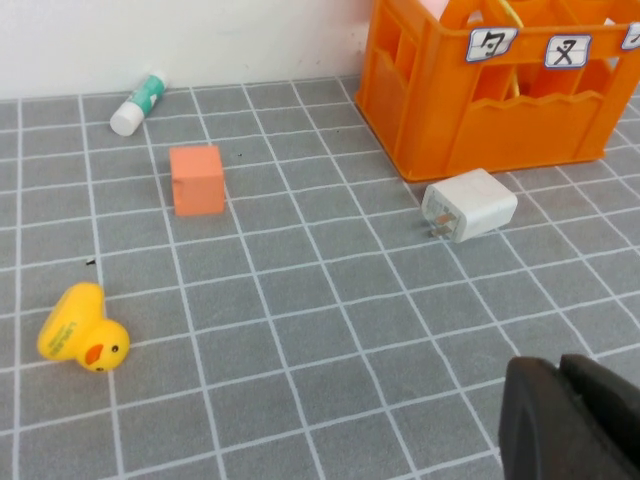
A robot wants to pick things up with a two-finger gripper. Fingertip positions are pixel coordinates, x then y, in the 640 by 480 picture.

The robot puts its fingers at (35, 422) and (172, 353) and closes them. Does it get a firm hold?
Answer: No

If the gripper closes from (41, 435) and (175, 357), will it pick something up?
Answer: No

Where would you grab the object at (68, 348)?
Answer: [[20, 361], [144, 325]]

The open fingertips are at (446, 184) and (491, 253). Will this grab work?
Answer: No

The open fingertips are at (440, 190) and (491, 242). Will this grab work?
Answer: No

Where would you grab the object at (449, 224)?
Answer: [[432, 237], [520, 222]]

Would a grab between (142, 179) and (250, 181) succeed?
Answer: Yes

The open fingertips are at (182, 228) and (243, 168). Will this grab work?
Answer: Yes

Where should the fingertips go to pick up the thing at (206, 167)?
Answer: [[158, 194], [236, 188]]

